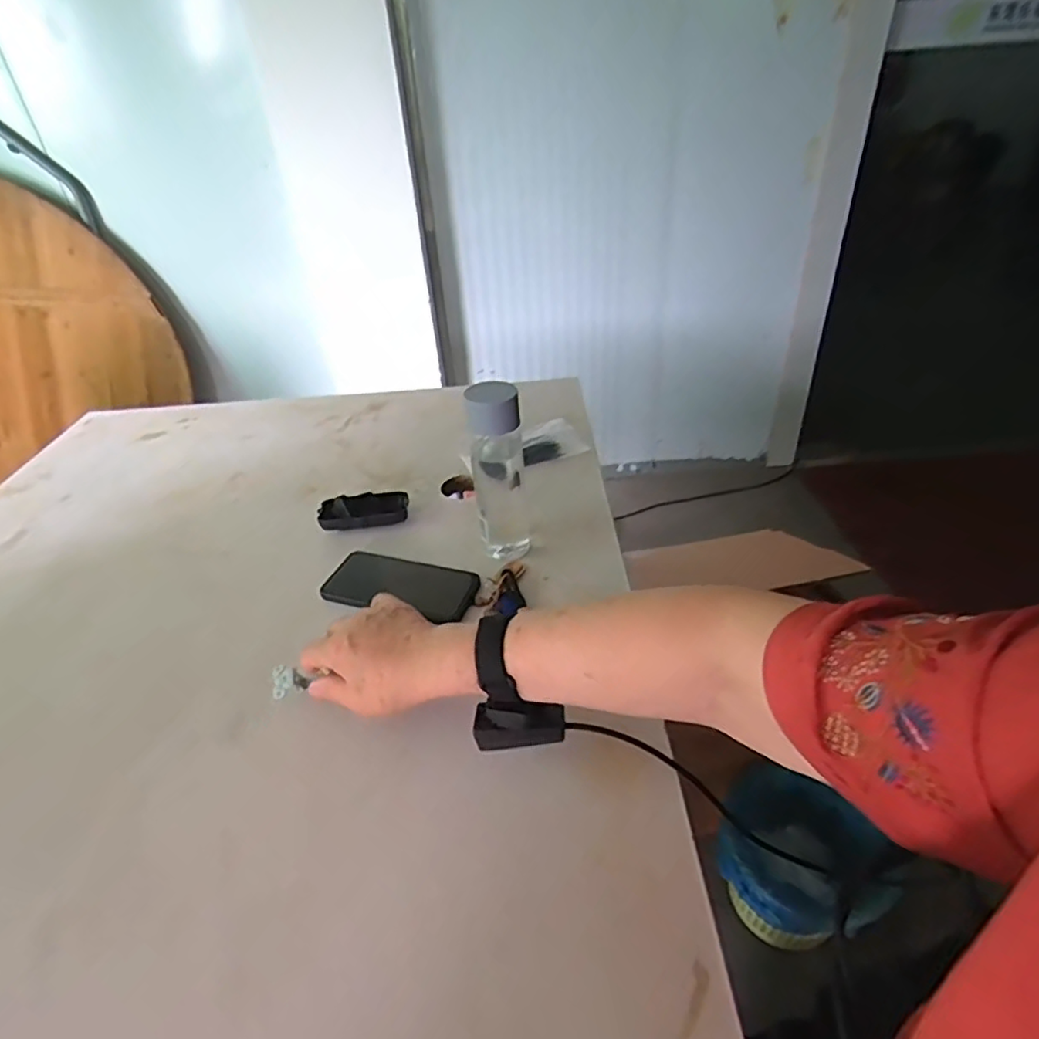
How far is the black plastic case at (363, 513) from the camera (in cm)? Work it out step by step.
Endpoints: (317, 516), (408, 505)
Real size ~ 11.8 cm
Apparent size = sqrt((408 - 317)**2 + (516 - 505)**2) = 92 px
Focal length ~ 620 px
Distance = focal length * real size / apparent size = 620 * 11.8 / 92 = 79.5 cm
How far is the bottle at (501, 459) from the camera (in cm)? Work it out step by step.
Endpoints: (489, 380), (505, 558)
Real size ~ 20.1 cm
Apparent size = sqrt((505 - 489)**2 + (558 - 380)**2) = 179 px
Distance = focal length * real size / apparent size = 620 * 20.1 / 179 = 69.6 cm
